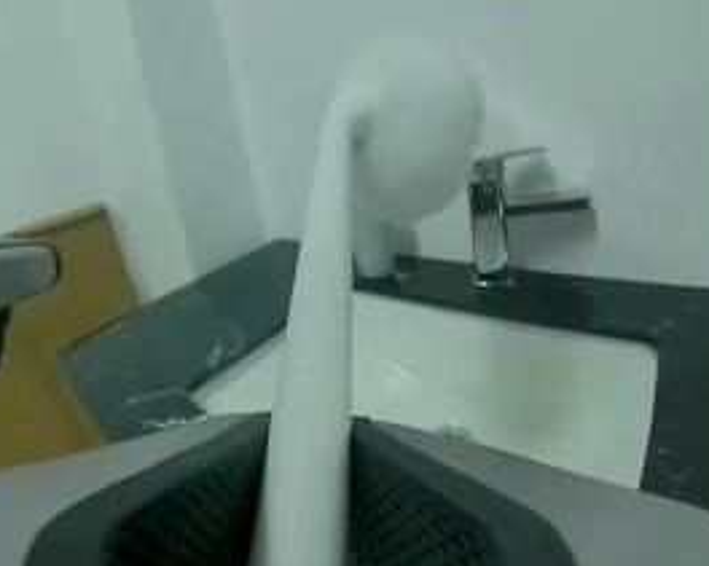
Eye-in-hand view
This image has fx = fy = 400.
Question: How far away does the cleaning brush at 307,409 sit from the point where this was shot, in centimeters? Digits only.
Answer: 10.6

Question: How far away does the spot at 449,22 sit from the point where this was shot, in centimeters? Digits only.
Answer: 53.8

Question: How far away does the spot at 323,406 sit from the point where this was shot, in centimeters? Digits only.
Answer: 10.7

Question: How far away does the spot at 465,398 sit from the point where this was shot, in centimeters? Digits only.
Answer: 47.7

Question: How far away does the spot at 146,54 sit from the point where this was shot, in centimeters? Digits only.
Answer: 69.5

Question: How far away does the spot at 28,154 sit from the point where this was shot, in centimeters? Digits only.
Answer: 88.3

